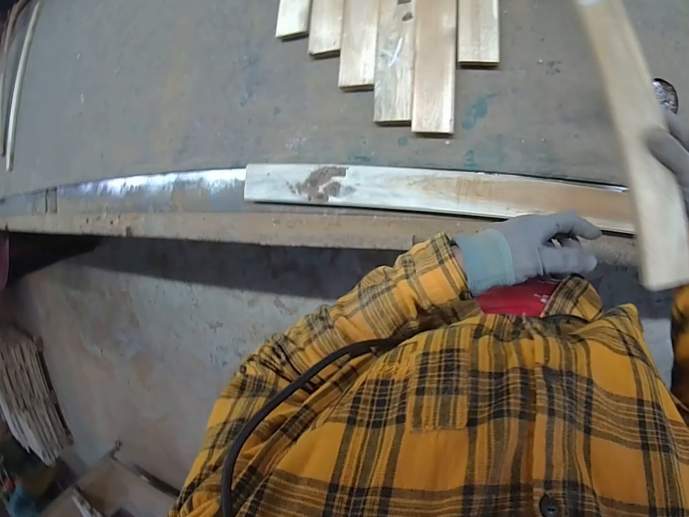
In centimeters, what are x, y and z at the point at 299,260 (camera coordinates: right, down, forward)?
(-17.8, 0.9, 148.1)

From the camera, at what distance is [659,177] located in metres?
0.23

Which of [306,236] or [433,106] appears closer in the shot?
[433,106]

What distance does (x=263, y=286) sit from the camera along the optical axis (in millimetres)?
1529

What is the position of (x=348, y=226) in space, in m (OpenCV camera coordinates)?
(0.004, -0.041, 0.487)

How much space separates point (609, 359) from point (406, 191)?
0.31 metres

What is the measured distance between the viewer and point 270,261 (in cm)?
148.5

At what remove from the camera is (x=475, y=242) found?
0.963ft

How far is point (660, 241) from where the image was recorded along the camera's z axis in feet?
0.74

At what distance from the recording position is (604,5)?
0.771 feet

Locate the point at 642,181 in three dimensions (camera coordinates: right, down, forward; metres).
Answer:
(0.240, -0.067, 0.232)

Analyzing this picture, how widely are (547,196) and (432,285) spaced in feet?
0.68

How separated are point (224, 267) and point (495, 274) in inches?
56.73

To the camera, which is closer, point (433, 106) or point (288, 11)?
point (433, 106)

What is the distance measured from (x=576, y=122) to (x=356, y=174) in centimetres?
28.3

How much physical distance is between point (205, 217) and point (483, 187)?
424mm

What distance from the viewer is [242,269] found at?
1.52 m

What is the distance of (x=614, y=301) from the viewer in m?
1.11

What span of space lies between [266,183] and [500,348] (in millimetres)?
390

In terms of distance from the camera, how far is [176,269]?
1688mm
